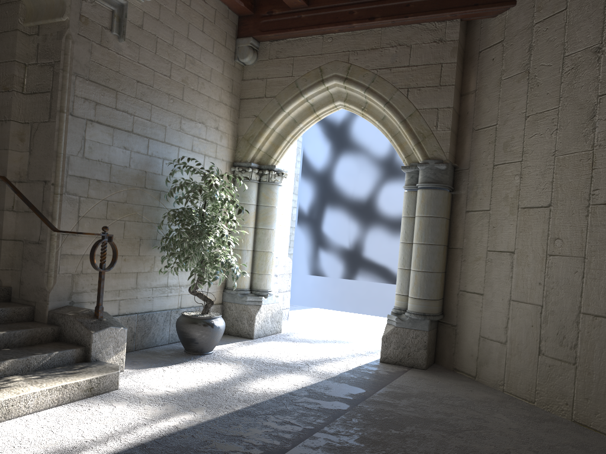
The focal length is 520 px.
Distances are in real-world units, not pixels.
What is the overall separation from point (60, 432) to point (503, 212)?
3.28m

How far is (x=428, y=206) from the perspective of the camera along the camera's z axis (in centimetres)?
439

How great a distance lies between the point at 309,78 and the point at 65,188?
2.50 m

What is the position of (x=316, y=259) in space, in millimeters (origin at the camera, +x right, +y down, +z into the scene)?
(184, 111, 6931)

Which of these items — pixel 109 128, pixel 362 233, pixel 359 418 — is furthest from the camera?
pixel 362 233

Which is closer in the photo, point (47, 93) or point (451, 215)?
point (47, 93)

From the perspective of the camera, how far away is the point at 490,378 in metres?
4.00

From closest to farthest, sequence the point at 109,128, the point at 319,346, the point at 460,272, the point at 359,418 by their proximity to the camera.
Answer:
the point at 359,418
the point at 109,128
the point at 460,272
the point at 319,346

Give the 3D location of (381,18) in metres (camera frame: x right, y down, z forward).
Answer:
(0.67, -2.01, 4.51)

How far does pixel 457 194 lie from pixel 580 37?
1525 mm

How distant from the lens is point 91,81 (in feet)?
12.0

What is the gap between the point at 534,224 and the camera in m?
3.69

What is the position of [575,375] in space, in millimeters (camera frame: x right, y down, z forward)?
(1700, 772, 3270)

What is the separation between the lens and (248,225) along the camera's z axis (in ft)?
17.2

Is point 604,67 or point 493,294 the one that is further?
point 493,294

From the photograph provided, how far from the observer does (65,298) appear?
361 cm

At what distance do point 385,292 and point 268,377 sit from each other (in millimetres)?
7408

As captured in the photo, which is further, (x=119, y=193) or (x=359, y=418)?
(x=119, y=193)

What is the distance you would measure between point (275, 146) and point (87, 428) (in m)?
3.45

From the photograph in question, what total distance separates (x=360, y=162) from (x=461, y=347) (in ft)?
10.1

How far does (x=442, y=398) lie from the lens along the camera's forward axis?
357 cm

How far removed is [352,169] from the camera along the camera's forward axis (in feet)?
22.1

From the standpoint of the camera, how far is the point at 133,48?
3.98 m
